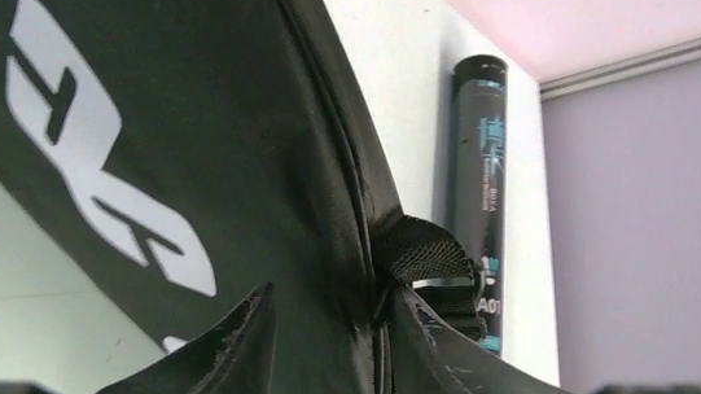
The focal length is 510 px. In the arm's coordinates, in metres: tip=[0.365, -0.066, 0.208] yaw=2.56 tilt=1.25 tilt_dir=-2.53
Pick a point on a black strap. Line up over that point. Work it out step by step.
Black strap: pixel (413, 252)
Going straight down, the gripper lands at: (203, 303)
Error right in the image ≈ -0.001 m
Error up in the image ≈ 0.009 m
Image right, in the arm's axes = (cos(yaw), sin(yaw)) = (cos(2.56), sin(2.56)) = (-0.836, 0.549)
Image up, in the arm's axes = (-sin(yaw), cos(yaw)) = (-0.549, -0.836)
Move = error right × image right + error up × image up = -0.001 × (-0.836, 0.549) + 0.009 × (-0.549, -0.836) = (-0.004, -0.008) m
Goal = tip + move = (0.365, -0.066) + (-0.004, -0.008) = (0.361, -0.074) m
Distance to move = √((-0.004)² + (-0.008)²) = 0.009 m
Lined up before moving (within 0.02 m)? 0.009 < 0.02, so yes
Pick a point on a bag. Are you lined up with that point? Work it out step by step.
Bag: pixel (148, 77)
Going straight down, the gripper lands at: (203, 303)
Error right in the image ≈ -0.052 m
Error up in the image ≈ 0.057 m
Image right, in the arm's axes = (cos(yaw), sin(yaw)) = (cos(2.56), sin(2.56)) = (-0.836, 0.549)
Image up, in the arm's axes = (-sin(yaw), cos(yaw)) = (-0.549, -0.836)
Move = error right × image right + error up × image up = -0.052 × (-0.836, 0.549) + 0.057 × (-0.549, -0.836) = (0.012, -0.076) m
Goal = tip + move = (0.365, -0.066) + (0.012, -0.076) = (0.377, -0.142) m
Distance to move = √(0.012² + (-0.076)²) = 0.077 m
Lined up (within 0.02 m)? 0.077 ≥ 0.02, so no
